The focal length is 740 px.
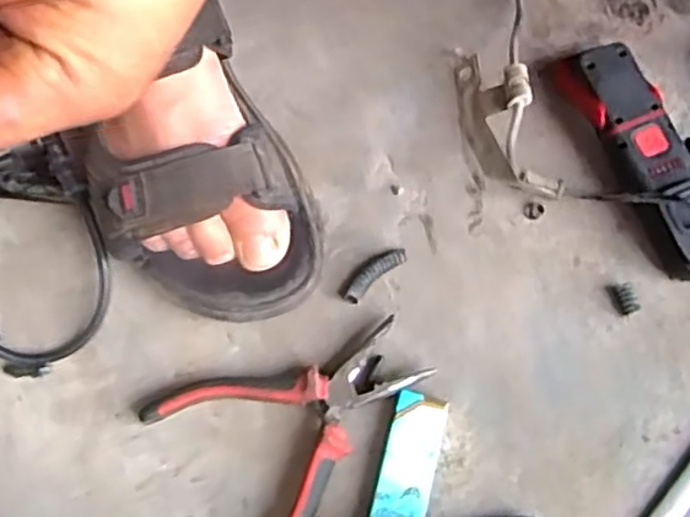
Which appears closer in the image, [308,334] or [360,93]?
[308,334]

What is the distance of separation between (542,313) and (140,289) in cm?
23.2

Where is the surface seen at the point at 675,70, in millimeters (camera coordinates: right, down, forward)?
(212, -120, 468)

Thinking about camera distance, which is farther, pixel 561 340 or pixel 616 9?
pixel 616 9

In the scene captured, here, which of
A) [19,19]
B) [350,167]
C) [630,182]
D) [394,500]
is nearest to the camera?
[19,19]

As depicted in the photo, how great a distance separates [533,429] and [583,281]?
9.0cm

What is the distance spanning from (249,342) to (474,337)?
0.414 feet

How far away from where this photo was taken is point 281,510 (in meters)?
0.384

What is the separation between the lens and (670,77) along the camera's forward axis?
46.6 cm

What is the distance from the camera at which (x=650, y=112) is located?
41.7 cm

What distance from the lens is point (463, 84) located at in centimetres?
46.7

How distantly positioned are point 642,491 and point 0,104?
34.6 cm

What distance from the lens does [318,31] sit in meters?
0.502

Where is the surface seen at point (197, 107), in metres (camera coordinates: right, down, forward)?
(-0.079, -0.081, 0.399)

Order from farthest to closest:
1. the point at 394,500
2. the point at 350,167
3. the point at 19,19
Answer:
1. the point at 350,167
2. the point at 394,500
3. the point at 19,19

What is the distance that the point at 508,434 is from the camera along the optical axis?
392mm

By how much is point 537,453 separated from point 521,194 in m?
0.150

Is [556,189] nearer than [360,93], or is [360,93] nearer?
[556,189]

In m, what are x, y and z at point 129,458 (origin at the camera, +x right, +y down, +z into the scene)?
(-0.115, 0.107, 0.402)

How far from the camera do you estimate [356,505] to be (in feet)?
1.274

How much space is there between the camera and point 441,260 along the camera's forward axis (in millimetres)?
431

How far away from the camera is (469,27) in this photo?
495 mm

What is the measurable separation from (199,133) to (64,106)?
205 mm
